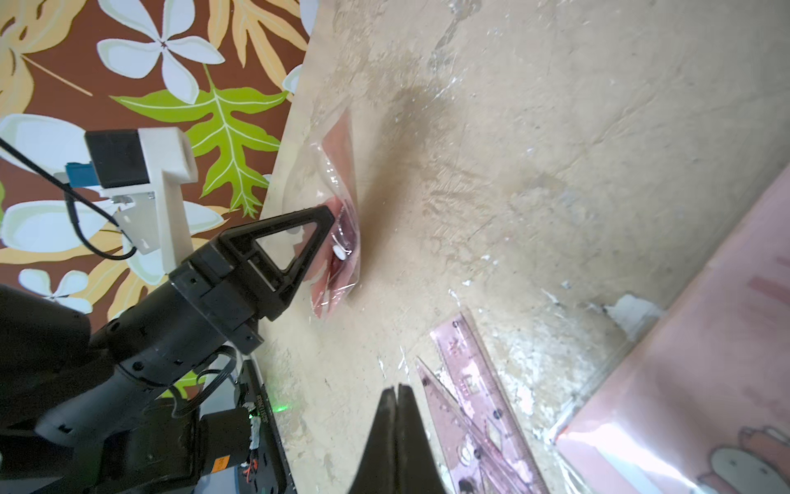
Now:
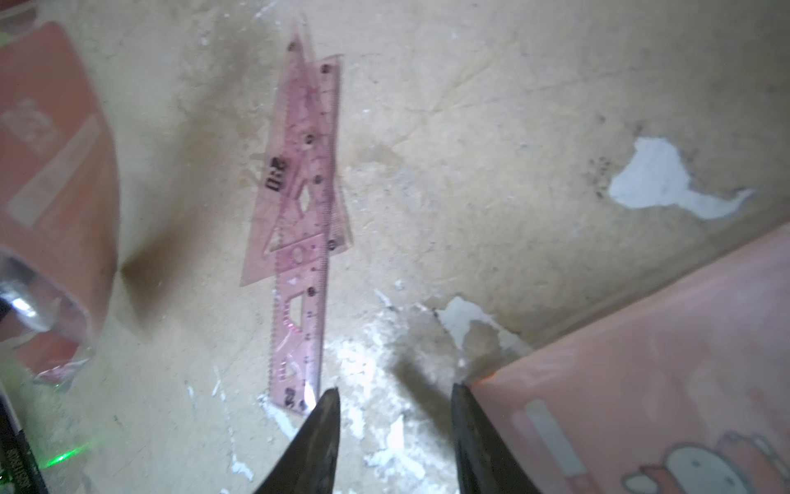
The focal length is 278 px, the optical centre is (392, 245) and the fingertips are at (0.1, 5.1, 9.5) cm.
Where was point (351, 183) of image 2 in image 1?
[517, 205]
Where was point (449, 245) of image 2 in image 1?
[616, 251]
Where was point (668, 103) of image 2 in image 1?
out of view
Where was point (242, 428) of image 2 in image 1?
[422, 396]
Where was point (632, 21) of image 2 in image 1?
out of view
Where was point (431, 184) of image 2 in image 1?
[595, 200]
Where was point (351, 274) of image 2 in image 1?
[518, 277]
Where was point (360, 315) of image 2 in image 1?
[527, 310]
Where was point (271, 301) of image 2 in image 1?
[447, 298]
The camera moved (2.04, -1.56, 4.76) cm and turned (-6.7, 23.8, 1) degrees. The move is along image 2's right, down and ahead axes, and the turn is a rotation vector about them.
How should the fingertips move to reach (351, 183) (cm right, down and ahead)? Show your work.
Same point in image 1: (517, 205)
Lens distortion: small
Corrected for the turn = (517, 205) rotated by (6.7, -23.8, -1) degrees = (394, 175)
Disparity in x = 394 - 351 = 43 px
Pixels from centre = 394 - 392 = 2 px
Depth = (focal length * move right - pixels from centre * move ahead) / disparity = (278 * 2.04 - 2 * 4.76) / 43 = (567.12 - 9.52) / 43 = 557.6 / 43 = 13.0 cm
Right of the camera: about -1.9 cm
Down from the camera: about -2.7 cm
Offset = (right, down, depth) - fingertips = (-1.9, -2.7, 13.0) - (0.1, 5.1, 9.5) = (-2.0, -7.8, 3.5) cm
Between the fingers? no
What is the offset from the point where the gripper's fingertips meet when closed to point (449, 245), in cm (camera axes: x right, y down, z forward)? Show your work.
Same point in image 1: (616, 251)
Lens distortion: small
Corrected for the turn = (616, 251) rotated by (6.7, -23.8, -1) degrees = (467, 218)
Disparity in y = 218 - 245 = -27 px
Pixels from centre = 218 - 245 = -27 px
Depth = (focal length * move down - pixels from centre * move ahead) / disparity = (278 * (-1.56) - (-27) * 4.76) / (-27) = (-433.68 - (-128.52)) / (-27) = -305.16 / (-27) = 11.3 cm
Right of the camera = (x - centre x) * depth / focal length = (449 - 392) * 11.3 / 278 = 2.3 cm
Down from the camera = (y - centre y) * depth / focal length = (245 - 245) * 11.3 / 278 = 0.0 cm
Offset = (right, down, depth) - fingertips = (2.3, 0.0, 11.3) - (0.1, 5.1, 9.5) = (2.2, -5.1, 1.8) cm
Between the fingers? no
